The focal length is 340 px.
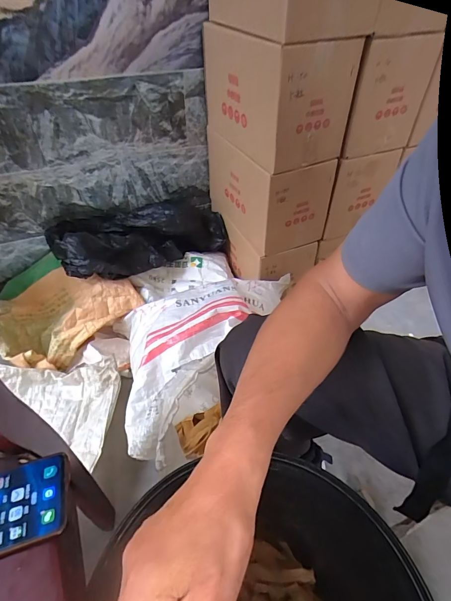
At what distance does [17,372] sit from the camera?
844 mm

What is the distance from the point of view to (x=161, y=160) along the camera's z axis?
1078 millimetres

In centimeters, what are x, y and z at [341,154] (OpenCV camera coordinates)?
(29.4, -36.8, 85.4)

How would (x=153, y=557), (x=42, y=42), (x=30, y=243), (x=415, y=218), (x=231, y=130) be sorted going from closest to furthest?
1. (x=153, y=557)
2. (x=415, y=218)
3. (x=42, y=42)
4. (x=231, y=130)
5. (x=30, y=243)

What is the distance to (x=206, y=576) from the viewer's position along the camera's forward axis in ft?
0.631

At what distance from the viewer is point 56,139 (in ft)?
2.889

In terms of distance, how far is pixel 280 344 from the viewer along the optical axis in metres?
0.318

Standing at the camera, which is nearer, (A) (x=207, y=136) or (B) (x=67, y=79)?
(B) (x=67, y=79)

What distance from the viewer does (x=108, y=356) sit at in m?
0.884

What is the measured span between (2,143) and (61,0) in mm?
343

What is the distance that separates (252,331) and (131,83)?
2.761 feet

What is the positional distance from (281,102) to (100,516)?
882mm

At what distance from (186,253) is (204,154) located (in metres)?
0.350

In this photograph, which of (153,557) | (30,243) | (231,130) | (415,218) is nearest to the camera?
(153,557)

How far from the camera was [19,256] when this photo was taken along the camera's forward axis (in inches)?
41.21

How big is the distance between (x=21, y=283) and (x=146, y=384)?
583 millimetres

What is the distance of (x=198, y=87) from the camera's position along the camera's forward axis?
1.047 metres

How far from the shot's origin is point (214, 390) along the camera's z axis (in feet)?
2.256

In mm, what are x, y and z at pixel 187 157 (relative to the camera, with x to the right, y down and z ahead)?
(-126, -474, 1122)

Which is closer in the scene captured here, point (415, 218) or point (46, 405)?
point (415, 218)

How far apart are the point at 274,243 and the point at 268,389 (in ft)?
2.317

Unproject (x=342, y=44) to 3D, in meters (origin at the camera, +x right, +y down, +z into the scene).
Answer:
(0.239, -0.522, 0.693)

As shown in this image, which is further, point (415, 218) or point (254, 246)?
point (254, 246)
